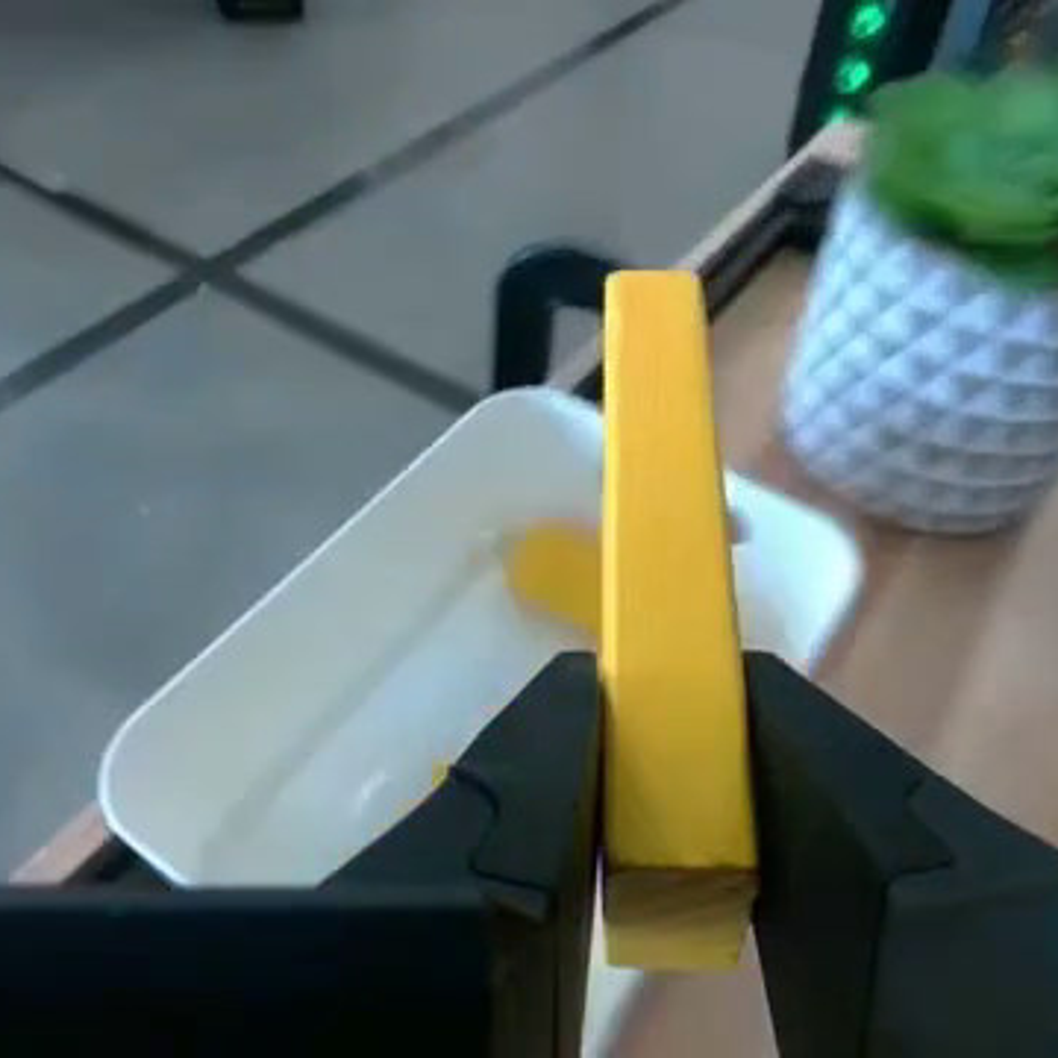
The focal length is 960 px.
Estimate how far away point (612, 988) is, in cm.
27.6
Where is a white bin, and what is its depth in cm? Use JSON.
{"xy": [368, 706], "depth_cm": 33.8}
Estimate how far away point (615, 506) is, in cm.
11.0
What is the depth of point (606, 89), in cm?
276.1
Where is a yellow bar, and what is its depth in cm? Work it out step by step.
Position in the image: (659, 530)
Edges: (594, 623), (735, 619)
Apparent size = √((735 - 594)² + (623 - 619)²) = 141 px
True size ≈ 1.5 cm
Depth = focal length · true size / apparent size = 960 · 1.5 / 141 = 10.2 cm
